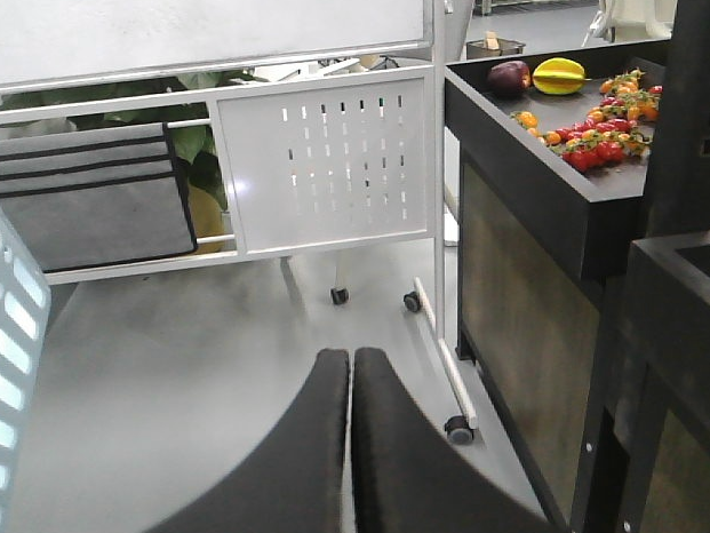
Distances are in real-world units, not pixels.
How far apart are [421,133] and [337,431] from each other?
3.849 feet

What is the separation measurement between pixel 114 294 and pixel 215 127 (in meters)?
1.09

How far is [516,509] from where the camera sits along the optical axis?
66mm

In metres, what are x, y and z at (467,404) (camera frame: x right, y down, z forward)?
(0.252, 0.311, 1.291)

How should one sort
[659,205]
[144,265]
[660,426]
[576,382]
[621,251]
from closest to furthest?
[659,205]
[660,426]
[621,251]
[576,382]
[144,265]

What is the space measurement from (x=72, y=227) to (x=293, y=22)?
0.64 meters

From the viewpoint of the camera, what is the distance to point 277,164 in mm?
1208

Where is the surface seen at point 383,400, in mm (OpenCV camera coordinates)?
(5, 22, 94)

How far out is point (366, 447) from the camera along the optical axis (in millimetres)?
88

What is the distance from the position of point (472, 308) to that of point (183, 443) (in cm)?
76.5

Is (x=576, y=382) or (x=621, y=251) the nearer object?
(x=621, y=251)

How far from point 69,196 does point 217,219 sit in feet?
2.44

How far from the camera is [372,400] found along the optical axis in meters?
0.09

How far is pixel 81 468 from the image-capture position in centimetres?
133.5

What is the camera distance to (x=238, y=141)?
1.18 metres

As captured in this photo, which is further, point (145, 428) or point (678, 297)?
point (145, 428)

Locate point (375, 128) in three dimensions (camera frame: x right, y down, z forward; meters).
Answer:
(0.043, -0.292, 1.191)

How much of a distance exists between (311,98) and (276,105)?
7.4cm

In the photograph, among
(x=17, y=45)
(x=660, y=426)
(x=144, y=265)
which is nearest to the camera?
(x=660, y=426)

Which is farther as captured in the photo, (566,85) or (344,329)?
(344,329)

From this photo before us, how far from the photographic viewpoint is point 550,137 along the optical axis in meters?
0.95

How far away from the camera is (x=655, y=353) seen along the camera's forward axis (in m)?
0.53

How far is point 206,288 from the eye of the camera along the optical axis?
6.522 ft
